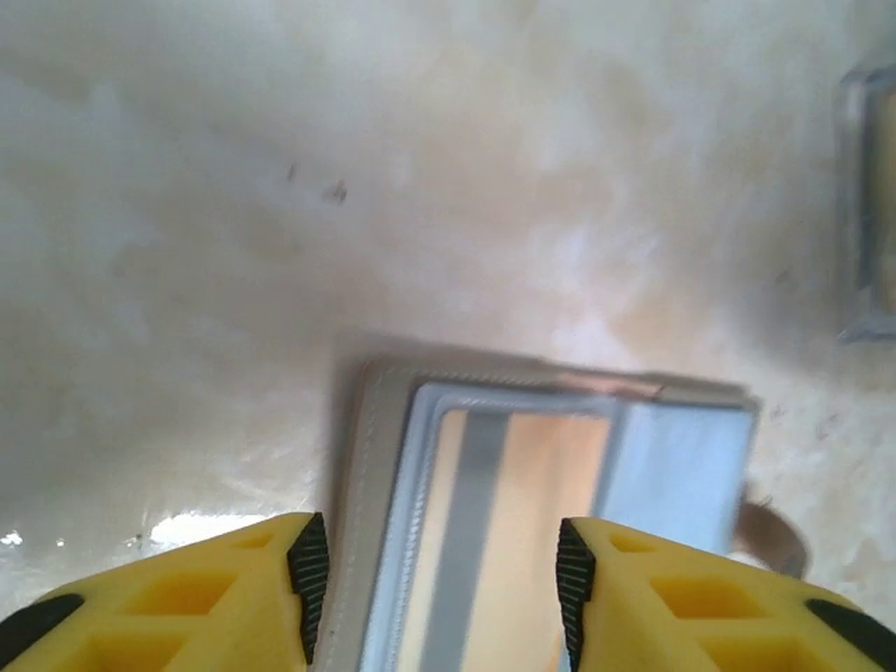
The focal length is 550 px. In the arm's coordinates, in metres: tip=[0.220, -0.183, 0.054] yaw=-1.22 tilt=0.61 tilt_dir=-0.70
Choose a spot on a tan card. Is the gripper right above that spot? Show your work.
Tan card: at (553, 490)
Spot straight below the gripper: (348, 459)
Gap right in the picture ≈ 0.058 m
Gap up in the picture ≈ -0.019 m
Picture right, in the arm's axes = (cos(yaw), sin(yaw)) = (cos(-1.22), sin(-1.22)) = (0.344, -0.939)
Picture up, in the arm's axes = (-sin(yaw), cos(yaw)) = (0.939, 0.344)
Move = gap right * picture right + gap up * picture up = 0.058 * (0.344, -0.939) + (-0.019) * (0.939, 0.344) = (0.002, -0.061) m
Goal = tip + move = (0.220, -0.183) + (0.002, -0.061) = (0.222, -0.244) m
Distance to move = sqrt(0.002^2 + (-0.061)^2) = 0.061 m
Lined up (within 0.02 m)? 0.061 >= 0.02, so no
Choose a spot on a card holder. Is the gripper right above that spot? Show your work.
Card holder: at (672, 464)
Spot straight below the gripper: (348, 459)
Gap right in the picture ≈ 0.112 m
Gap up in the picture ≈ -0.022 m
Picture right, in the arm's axes = (cos(yaw), sin(yaw)) = (cos(-1.22), sin(-1.22)) = (0.344, -0.939)
Picture up, in the arm's axes = (-sin(yaw), cos(yaw)) = (0.939, 0.344)
Move = gap right * picture right + gap up * picture up = 0.112 * (0.344, -0.939) + (-0.022) * (0.939, 0.344) = (0.018, -0.113) m
Goal = tip + move = (0.220, -0.183) + (0.018, -0.113) = (0.238, -0.296) m
Distance to move = sqrt(0.018^2 + (-0.113)^2) = 0.114 m
Lined up (within 0.02 m)? 0.114 >= 0.02, so no
